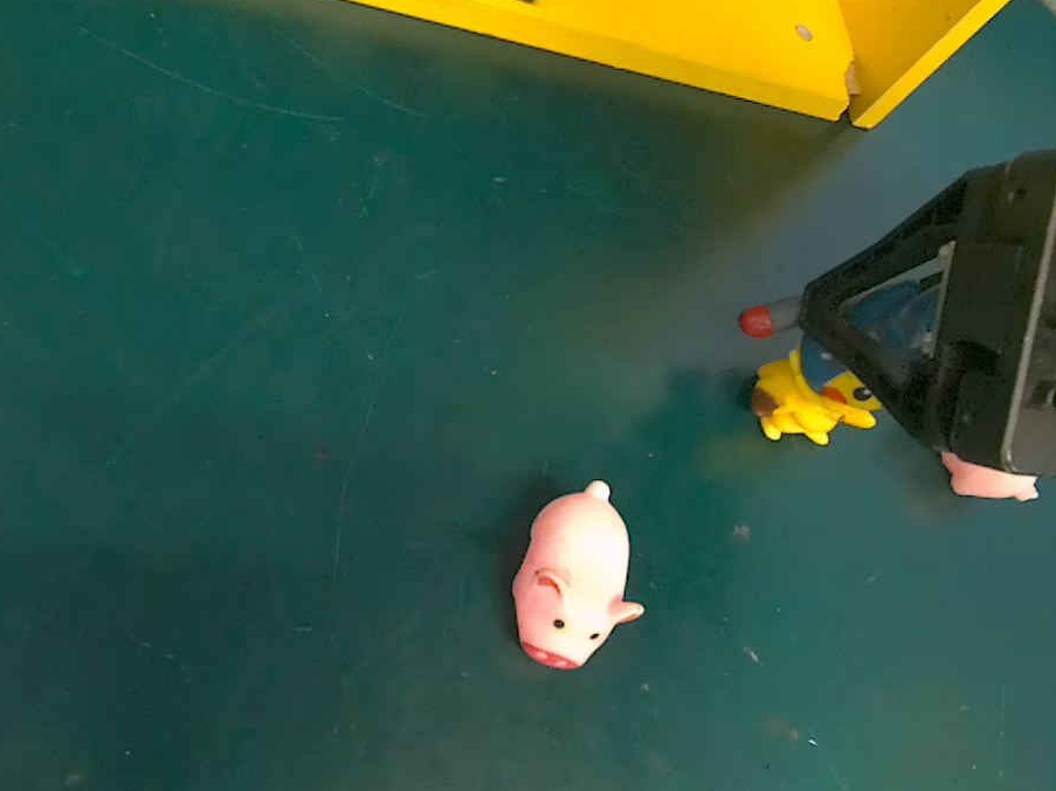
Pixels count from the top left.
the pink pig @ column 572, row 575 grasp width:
33 millimeters
